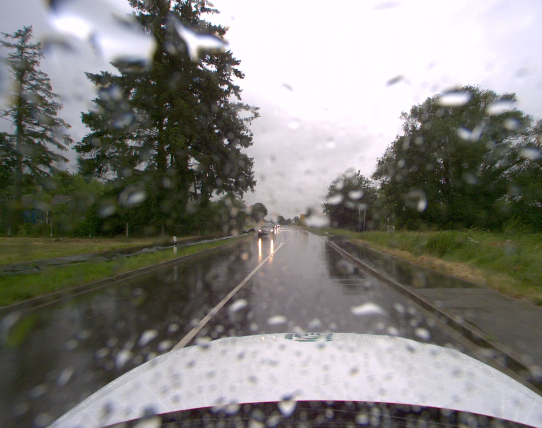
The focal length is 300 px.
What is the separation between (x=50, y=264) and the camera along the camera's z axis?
23.5 ft

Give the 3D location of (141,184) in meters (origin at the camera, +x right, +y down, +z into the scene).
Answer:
(-9.19, -2.06, 22.94)

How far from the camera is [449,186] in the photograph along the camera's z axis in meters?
33.4

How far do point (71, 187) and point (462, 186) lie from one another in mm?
77873

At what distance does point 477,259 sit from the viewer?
26.5ft

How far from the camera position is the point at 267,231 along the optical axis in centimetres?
3466

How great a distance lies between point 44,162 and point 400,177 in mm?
43374

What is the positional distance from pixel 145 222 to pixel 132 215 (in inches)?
46.4

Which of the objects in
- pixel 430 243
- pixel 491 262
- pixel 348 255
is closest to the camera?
pixel 491 262

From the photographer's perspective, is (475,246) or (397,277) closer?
(397,277)

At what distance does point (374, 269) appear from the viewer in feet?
29.7

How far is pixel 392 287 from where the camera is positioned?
22.0ft

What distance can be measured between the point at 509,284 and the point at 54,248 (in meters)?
20.8

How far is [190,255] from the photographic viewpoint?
14.3m

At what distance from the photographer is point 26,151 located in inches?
1395

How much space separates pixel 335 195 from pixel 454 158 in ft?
128

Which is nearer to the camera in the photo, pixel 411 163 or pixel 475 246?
pixel 475 246

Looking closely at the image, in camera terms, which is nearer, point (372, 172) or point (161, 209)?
point (161, 209)

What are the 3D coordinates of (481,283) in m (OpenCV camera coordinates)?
(4.85, 1.59, 6.26)

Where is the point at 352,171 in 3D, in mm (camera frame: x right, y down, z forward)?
(19092, -9641, 66108)

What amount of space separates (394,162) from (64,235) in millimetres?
34969

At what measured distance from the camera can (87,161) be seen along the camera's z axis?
91.6 feet

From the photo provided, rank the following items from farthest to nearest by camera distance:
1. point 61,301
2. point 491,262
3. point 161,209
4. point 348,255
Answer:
point 161,209 > point 348,255 > point 491,262 > point 61,301
